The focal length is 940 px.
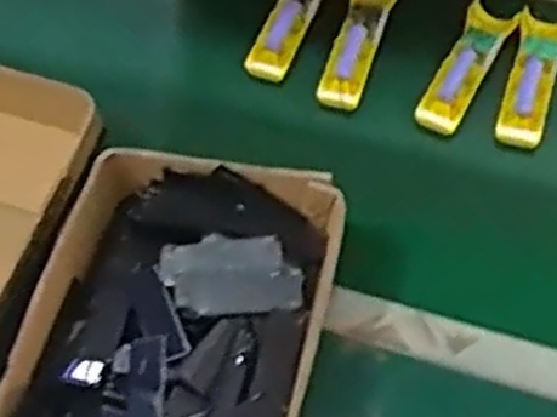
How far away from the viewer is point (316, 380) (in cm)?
78.4

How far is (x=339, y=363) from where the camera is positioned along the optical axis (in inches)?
31.40

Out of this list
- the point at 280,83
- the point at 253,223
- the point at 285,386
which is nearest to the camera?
the point at 285,386

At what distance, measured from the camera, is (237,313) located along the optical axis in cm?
79.5

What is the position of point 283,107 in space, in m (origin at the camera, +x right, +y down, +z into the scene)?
(0.005, -0.104, 0.961)

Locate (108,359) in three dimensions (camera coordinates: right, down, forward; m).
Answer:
(-0.141, 0.125, 0.790)

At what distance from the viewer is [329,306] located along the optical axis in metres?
0.811

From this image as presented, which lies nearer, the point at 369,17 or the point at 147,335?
the point at 147,335

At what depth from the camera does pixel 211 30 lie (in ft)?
3.329

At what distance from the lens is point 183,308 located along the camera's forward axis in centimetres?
79.4

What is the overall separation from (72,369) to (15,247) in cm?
12.4

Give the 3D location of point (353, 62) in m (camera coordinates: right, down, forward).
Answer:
(0.077, -0.150, 0.958)

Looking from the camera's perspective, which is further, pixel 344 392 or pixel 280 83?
pixel 280 83

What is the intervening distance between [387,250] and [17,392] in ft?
1.126

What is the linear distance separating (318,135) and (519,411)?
0.332m

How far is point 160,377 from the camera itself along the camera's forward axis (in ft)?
2.509

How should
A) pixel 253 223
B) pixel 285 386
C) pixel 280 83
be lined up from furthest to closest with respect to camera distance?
1. pixel 280 83
2. pixel 253 223
3. pixel 285 386

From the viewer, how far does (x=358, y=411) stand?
0.784 m

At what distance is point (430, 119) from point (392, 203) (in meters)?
0.091

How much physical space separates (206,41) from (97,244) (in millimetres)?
279

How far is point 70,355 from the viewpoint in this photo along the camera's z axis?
2.619 feet

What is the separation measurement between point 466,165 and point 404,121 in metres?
0.075
